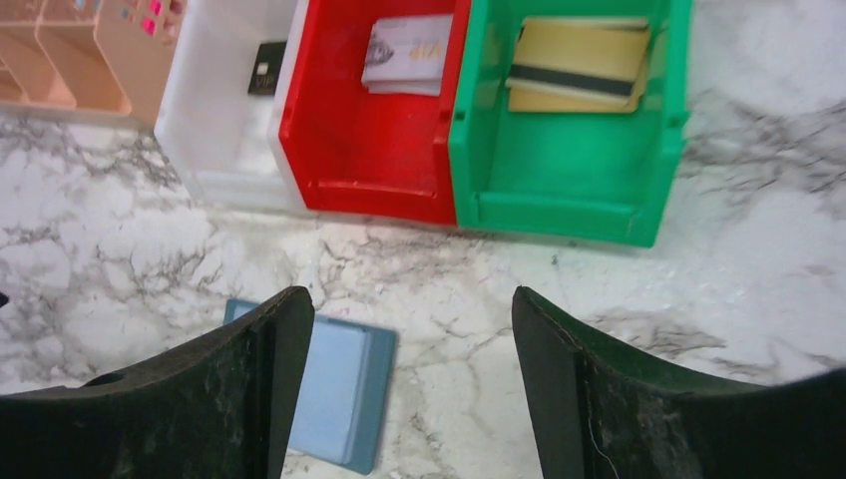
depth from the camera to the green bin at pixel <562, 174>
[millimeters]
about 302mm
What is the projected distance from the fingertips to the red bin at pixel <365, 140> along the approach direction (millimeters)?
about 213mm
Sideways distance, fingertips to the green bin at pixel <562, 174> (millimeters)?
right by 101mm
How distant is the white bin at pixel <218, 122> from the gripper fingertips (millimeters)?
about 317mm
